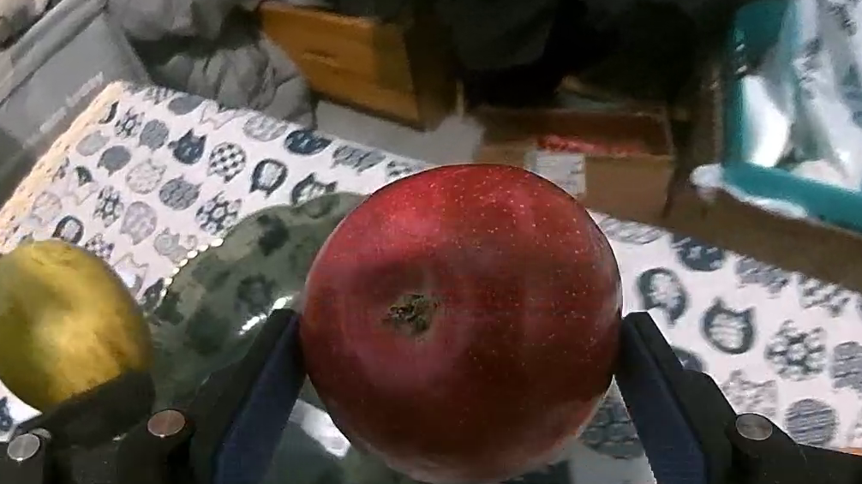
[request] If the small yellow-green fruit seen at (61, 325) is towed to the right on screen, is it being pulled toward the dark red apple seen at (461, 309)?
[reply] yes
[request] In 'the dark red apple is ___ the camera than the small yellow-green fruit seen at (61, 325)', which phrase, closer to or farther from, would make the sentence wrong?
[reply] farther from
[request] To list the dark red apple after the small yellow-green fruit seen at (61, 325) when naming things across the image from one edge to the other, which edge, right or left, do you begin at?
[reply] left
